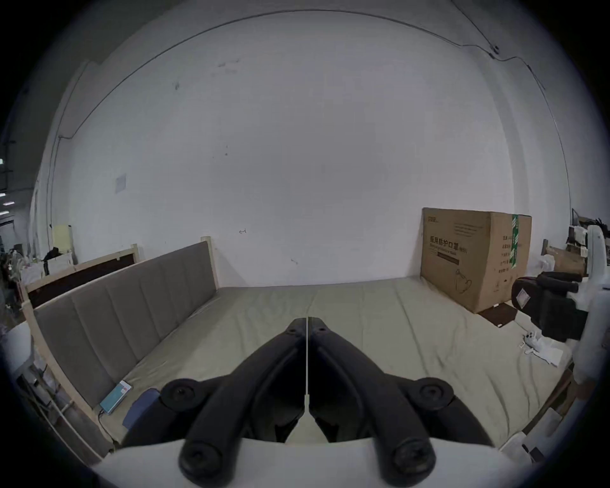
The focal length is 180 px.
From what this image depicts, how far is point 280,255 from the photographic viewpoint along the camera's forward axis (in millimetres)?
1172

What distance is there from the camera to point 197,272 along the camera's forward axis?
95.1cm

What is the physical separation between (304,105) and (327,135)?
0.272 meters

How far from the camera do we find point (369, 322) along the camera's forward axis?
2.331 feet

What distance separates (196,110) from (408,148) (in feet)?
5.250

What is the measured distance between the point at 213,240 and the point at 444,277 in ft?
5.019

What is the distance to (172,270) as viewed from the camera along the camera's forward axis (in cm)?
73.7

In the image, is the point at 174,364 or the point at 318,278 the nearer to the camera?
the point at 174,364

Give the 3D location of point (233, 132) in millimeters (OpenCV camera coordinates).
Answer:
(-489, -770, 1020)

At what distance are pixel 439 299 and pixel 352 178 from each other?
893 mm

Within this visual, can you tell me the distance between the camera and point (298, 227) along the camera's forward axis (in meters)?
1.136

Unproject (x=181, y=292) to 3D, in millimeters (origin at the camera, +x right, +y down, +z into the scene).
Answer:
(-643, 248, 779)

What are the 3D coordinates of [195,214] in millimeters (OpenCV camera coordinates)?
(-784, -219, 1130)

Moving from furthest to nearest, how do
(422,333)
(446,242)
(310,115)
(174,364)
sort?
(310,115) > (446,242) > (422,333) > (174,364)

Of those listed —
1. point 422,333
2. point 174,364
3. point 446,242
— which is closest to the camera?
point 174,364

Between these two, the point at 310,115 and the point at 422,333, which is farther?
the point at 310,115

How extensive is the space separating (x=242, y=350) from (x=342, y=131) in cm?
130.2

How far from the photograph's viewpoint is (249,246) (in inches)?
45.88

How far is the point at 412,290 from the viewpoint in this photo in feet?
3.105

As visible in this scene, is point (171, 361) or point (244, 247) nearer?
point (171, 361)

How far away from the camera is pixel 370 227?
1.125m

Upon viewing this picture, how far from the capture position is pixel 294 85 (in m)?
0.937

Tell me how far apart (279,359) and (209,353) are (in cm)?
69.1
